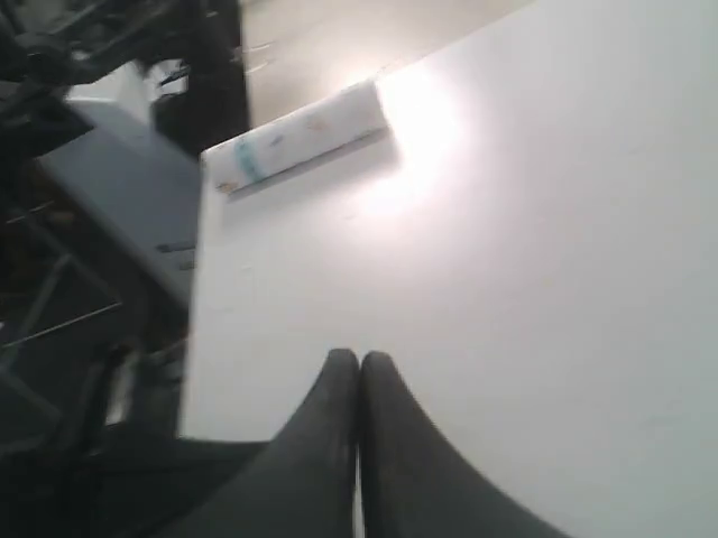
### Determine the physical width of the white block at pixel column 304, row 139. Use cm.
Approximately 7 cm.

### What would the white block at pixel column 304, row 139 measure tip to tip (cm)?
Somewhere around 25 cm.

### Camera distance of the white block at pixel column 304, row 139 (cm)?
I'd say 74 cm.

